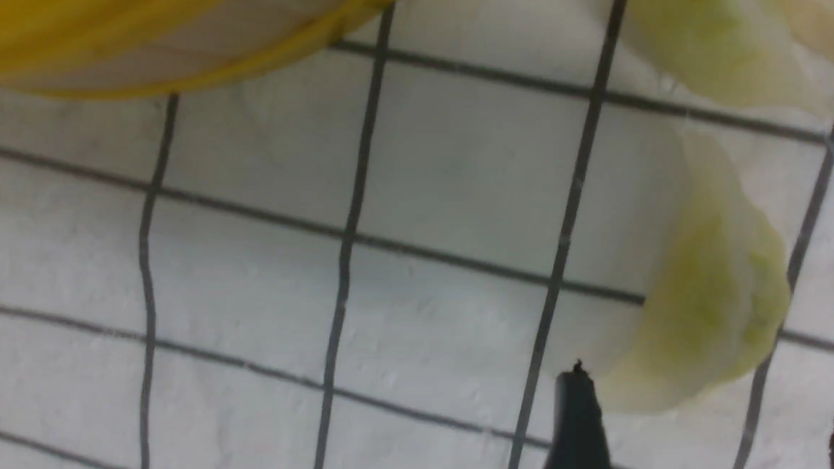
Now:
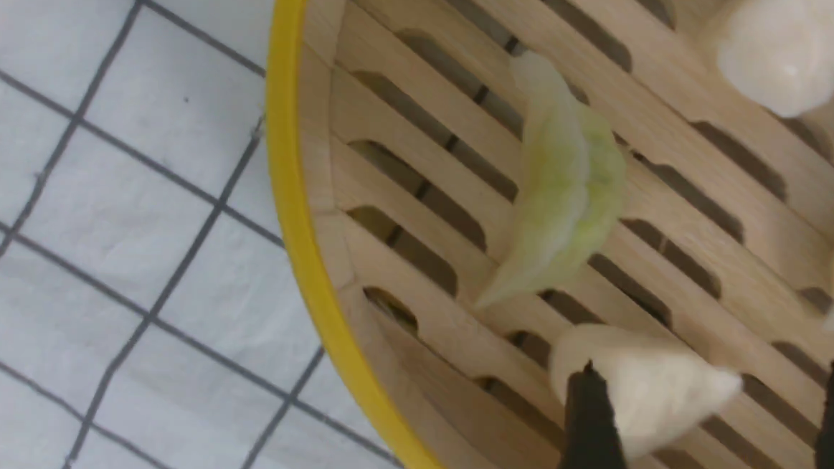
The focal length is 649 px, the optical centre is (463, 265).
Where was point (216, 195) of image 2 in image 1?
out of view
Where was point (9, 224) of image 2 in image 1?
out of view
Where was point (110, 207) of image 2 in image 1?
out of view
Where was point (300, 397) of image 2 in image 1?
out of view
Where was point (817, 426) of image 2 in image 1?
out of view
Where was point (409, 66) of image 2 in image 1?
out of view
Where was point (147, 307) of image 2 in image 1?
out of view
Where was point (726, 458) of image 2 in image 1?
out of view
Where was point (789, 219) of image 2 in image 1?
out of view
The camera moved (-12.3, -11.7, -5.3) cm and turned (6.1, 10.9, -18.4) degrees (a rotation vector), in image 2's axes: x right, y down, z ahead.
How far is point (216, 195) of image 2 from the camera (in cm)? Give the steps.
Same point in image 1: out of view, so can't triangulate
Estimated depth ≈ 18.9 cm
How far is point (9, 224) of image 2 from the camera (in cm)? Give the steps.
Same point in image 1: out of view, so can't triangulate
Estimated depth ≈ 19.2 cm
